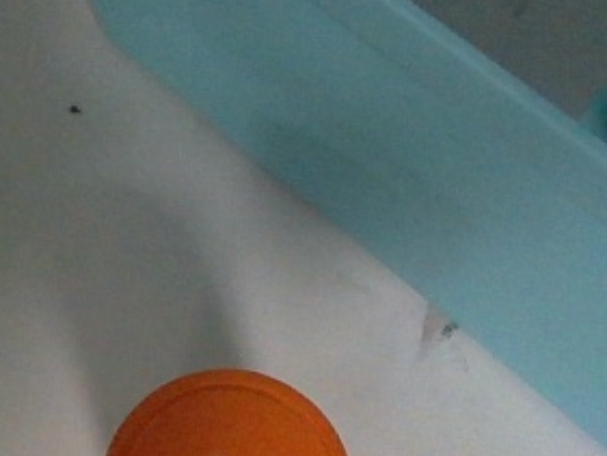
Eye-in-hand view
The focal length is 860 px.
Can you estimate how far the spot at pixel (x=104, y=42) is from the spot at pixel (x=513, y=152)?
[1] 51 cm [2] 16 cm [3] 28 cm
2
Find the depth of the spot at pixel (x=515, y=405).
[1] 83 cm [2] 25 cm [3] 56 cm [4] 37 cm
2
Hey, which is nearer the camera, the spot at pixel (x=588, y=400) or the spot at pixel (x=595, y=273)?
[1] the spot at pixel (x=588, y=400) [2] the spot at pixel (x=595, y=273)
2
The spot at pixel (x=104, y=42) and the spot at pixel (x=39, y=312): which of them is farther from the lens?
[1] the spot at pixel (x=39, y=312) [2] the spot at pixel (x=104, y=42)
2
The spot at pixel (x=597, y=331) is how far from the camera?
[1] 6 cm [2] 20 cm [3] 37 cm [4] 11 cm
2
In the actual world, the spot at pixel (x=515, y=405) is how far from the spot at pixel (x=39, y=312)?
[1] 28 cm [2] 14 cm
2
